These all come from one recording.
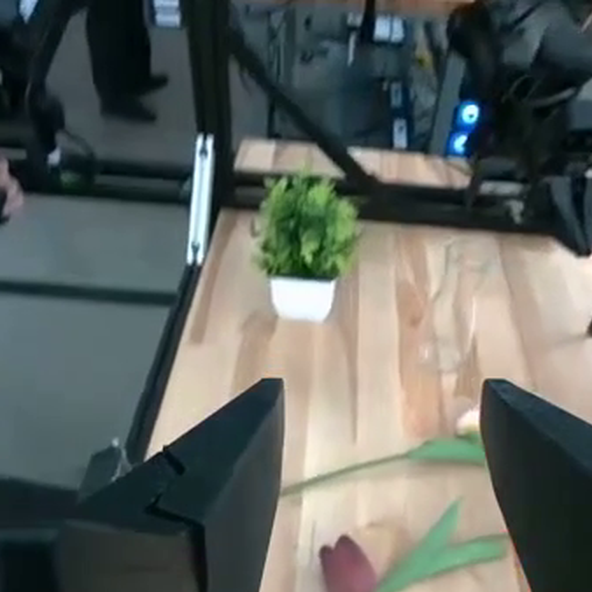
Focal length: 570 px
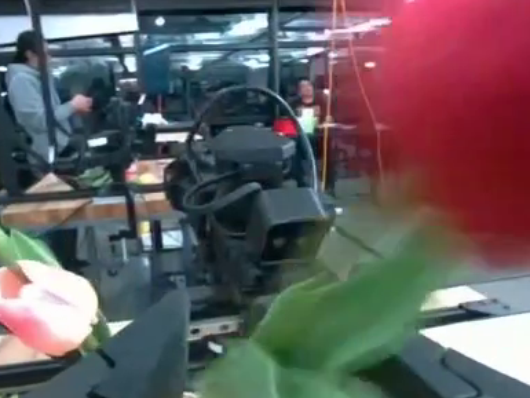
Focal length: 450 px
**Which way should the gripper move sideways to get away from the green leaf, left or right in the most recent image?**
right

